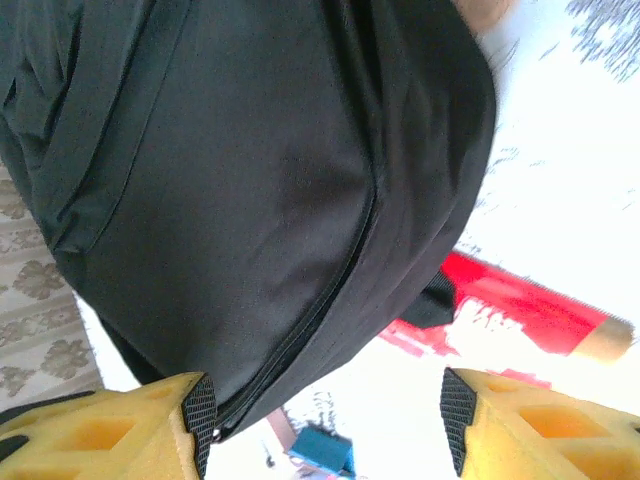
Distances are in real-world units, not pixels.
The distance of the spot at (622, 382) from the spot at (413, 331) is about eleven centimetres.
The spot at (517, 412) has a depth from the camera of seven centimetres.
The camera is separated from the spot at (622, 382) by twenty centimetres.
